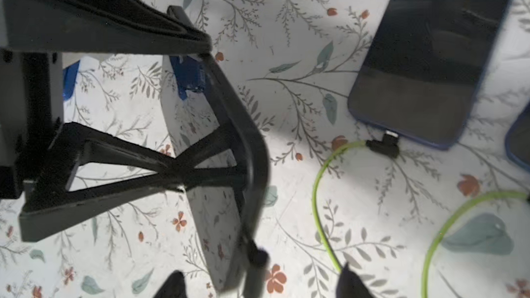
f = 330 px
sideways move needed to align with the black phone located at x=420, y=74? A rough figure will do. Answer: I'd say 4 inches right.
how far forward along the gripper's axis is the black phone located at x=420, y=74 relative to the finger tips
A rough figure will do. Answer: Close to 5 inches.
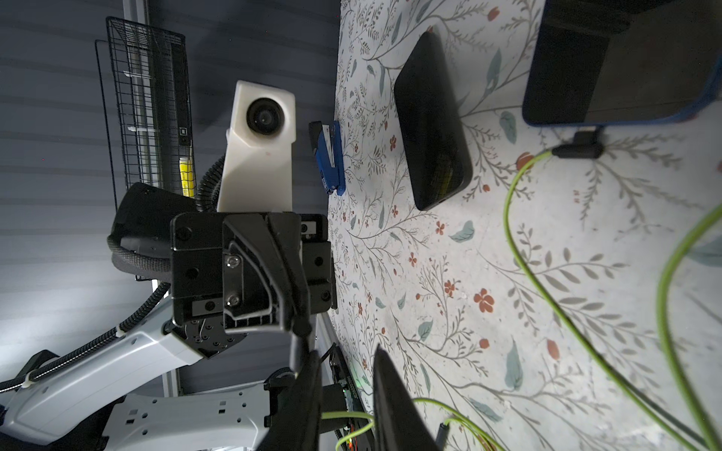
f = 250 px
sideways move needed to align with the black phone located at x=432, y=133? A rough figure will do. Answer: I'd say 3 inches right.
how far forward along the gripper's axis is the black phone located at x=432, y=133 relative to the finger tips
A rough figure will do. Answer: Close to 7 inches.
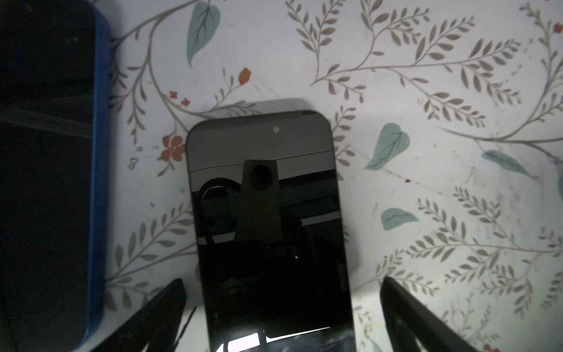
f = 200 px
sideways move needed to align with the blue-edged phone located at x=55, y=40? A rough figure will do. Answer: I'd say 4 inches left.
